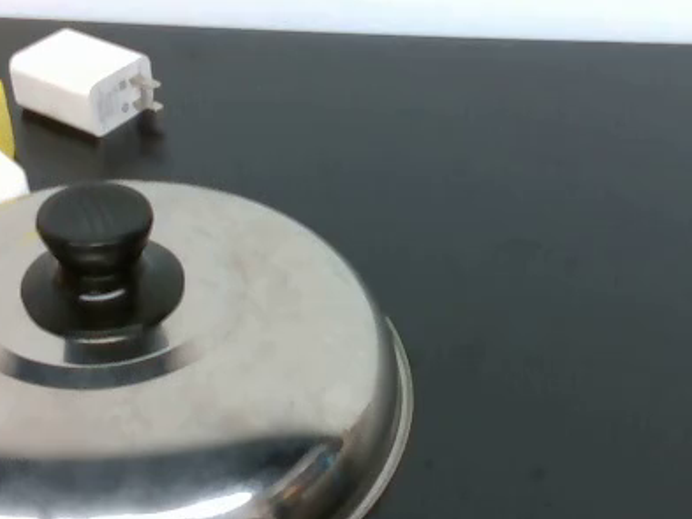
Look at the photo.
**Question:** Straight-line distance, point (36, 361) to point (426, 342) (millimetres)?
**Answer:** About 150 mm.

**Question:** Straight-line distance, point (677, 263) to point (198, 277) (millimetres)?
**Answer:** About 216 mm.

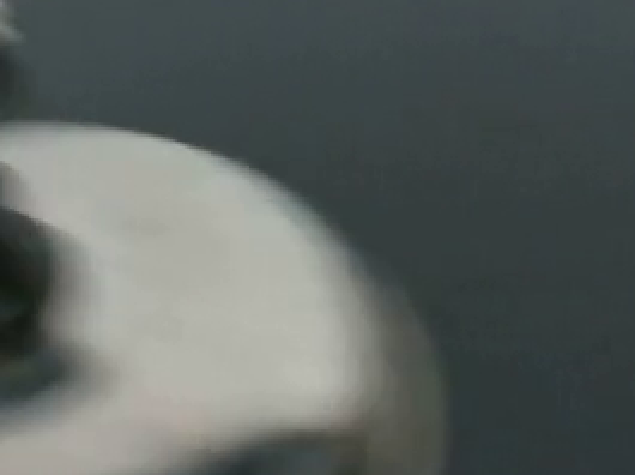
**Question:** Straight-line distance, point (530, 433) to point (118, 437) (millimetres)?
**Answer:** About 107 mm.

**Question:** Straight-line distance, point (456, 97) to point (15, 430) (millimetres)?
**Answer:** About 213 mm.

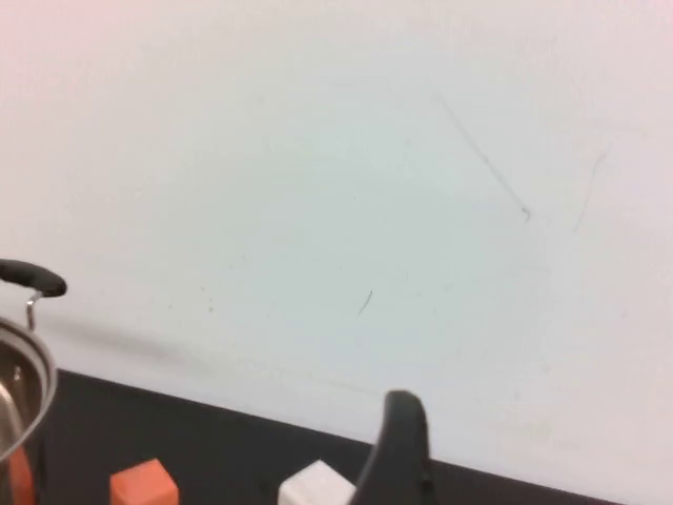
**Question:** Straight-line distance, point (232, 367) to point (150, 325) (millimetres)?
**Answer:** About 94 mm.

**Question:** Straight-line distance, point (274, 323) to point (266, 269) (millimetres)?
**Answer:** About 54 mm.

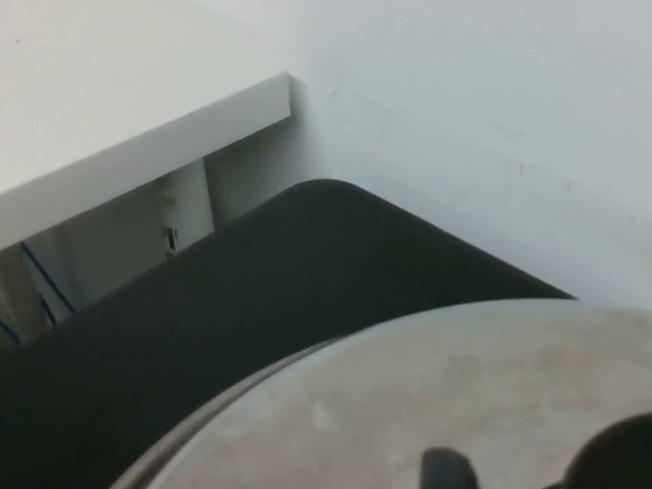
**Question:** Straight-line distance, point (129, 420) to point (219, 3) (millimetres)?
**Answer:** About 361 mm.

**Question:** Straight-line distance, point (459, 222) to point (23, 277) (millimetres)?
**Answer:** About 712 mm.

